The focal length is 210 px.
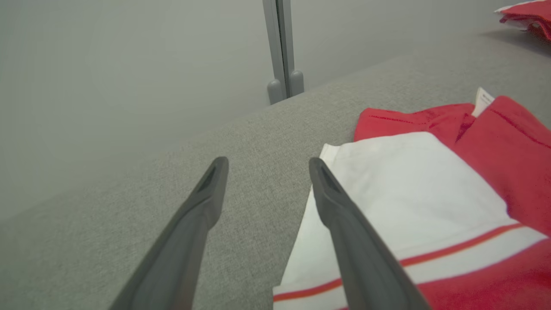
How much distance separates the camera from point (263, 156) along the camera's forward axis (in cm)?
21.3

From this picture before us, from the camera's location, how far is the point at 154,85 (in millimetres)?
443

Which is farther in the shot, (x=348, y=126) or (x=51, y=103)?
(x=51, y=103)

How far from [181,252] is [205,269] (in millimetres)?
100

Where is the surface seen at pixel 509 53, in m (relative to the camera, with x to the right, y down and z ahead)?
(0.325, -0.134, 0.273)

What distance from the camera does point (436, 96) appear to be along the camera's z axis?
229 mm

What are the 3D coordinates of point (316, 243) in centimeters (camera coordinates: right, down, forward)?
(2.8, 6.4, 14.4)

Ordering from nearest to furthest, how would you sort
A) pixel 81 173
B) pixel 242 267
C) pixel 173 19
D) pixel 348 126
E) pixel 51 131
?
1. pixel 242 267
2. pixel 348 126
3. pixel 173 19
4. pixel 51 131
5. pixel 81 173

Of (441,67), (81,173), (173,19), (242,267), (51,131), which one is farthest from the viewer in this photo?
(81,173)

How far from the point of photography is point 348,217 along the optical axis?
0.070m

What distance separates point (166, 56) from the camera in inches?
16.41

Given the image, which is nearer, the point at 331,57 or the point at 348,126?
the point at 348,126

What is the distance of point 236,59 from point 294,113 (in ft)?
0.957

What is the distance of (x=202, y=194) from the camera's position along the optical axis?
0.079 meters

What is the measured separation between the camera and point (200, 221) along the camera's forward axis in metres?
0.073

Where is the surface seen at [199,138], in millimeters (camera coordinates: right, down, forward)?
(-96, -14, 265)

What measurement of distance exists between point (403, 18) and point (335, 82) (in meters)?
0.463

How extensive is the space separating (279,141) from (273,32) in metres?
0.352

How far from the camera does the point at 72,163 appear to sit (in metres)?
0.488

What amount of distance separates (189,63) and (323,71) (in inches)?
13.90

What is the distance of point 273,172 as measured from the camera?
0.639ft

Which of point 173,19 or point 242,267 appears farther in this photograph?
point 173,19
